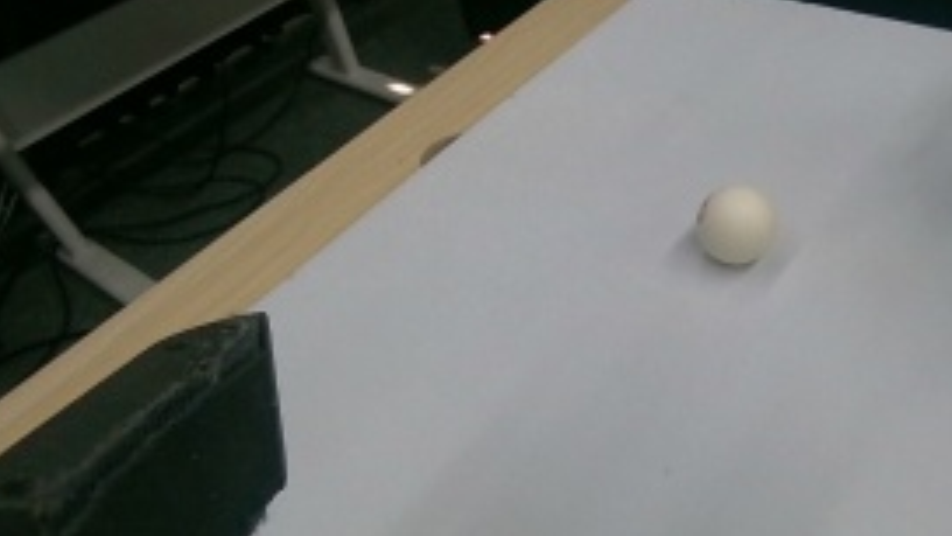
Can the hand, opened 1 inch, get around the ball? Answer yes or no. No.
